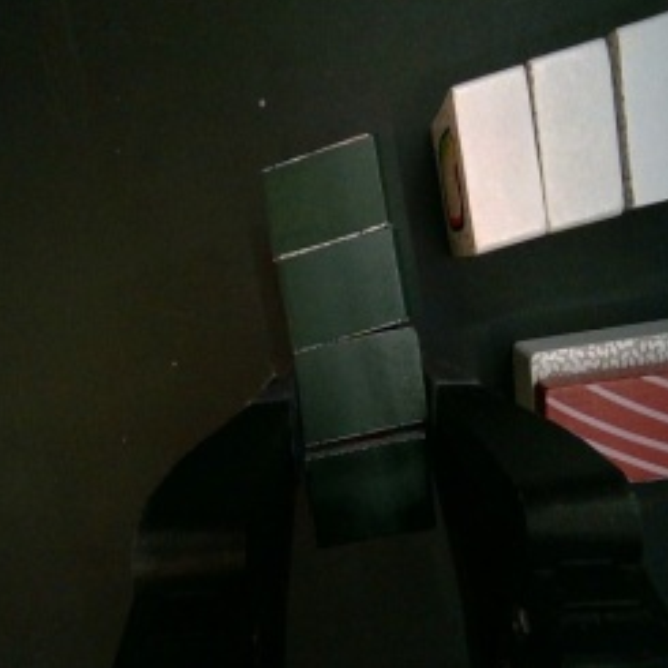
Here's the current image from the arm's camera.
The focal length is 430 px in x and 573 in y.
Distance of point (143, 650) from the lens (centimeters)? Leave out the unit.
=> 6.6
Which has the lower depth value, point (203, 426) or point (203, 522)?
=> point (203, 522)
What is the distance between the camera and point (241, 489) (centimeters)? Leave out the unit.
=> 7.8
How far does the camera sit from point (598, 492) (centimeters)? Leave out the unit.
=> 7.2
